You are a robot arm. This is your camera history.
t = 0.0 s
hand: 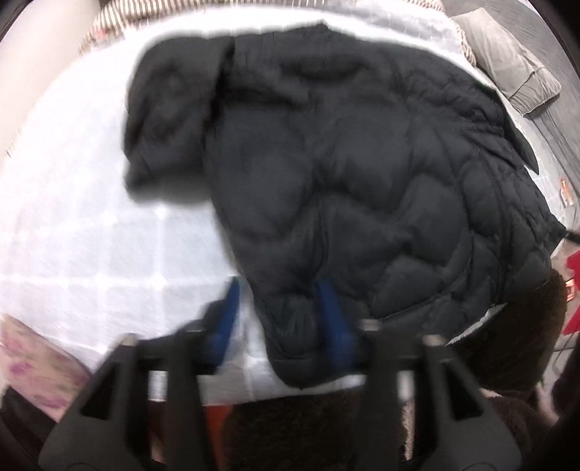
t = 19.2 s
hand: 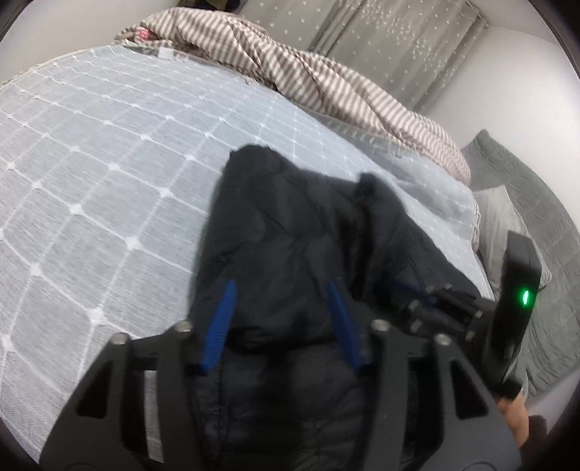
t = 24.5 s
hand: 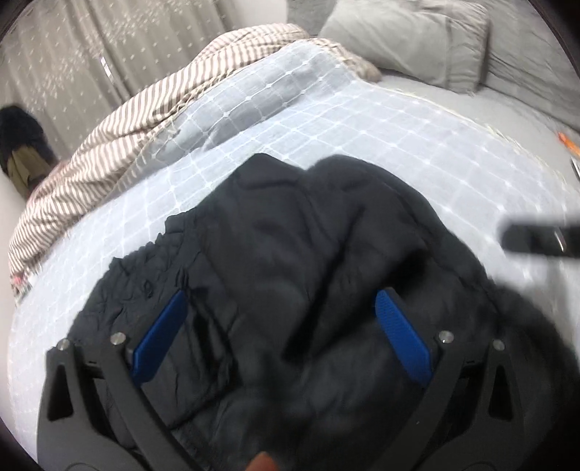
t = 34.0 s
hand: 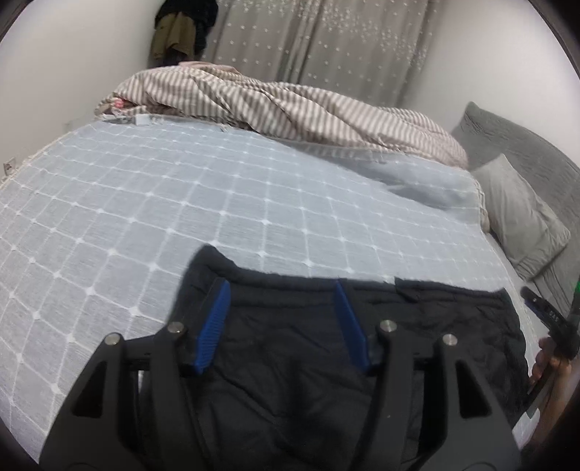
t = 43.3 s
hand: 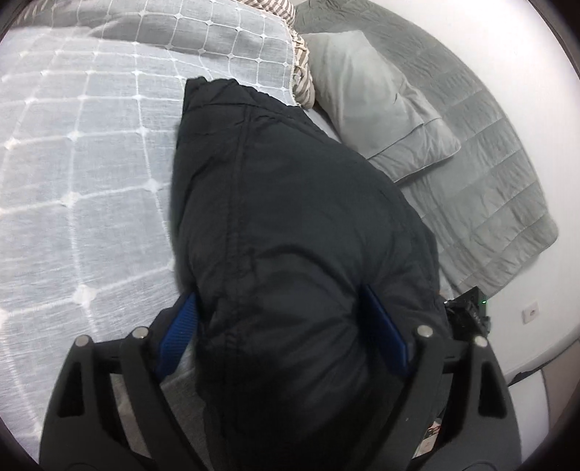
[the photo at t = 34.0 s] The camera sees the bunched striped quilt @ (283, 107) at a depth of 60.7 centimeters.
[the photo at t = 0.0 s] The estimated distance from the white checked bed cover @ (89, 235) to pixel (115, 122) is 19.1 centimeters.
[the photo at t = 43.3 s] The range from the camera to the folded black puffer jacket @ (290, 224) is 10.7 centimeters.
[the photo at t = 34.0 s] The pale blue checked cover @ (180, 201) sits 31.9 centimeters from the camera.
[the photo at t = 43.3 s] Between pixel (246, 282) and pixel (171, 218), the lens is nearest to pixel (246, 282).
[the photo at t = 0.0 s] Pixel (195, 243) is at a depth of 17.5 centimeters.
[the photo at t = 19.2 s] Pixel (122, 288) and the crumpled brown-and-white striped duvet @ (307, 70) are 71.2 centimeters apart.
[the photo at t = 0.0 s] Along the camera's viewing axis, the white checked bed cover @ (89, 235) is 16.8 centimeters out.
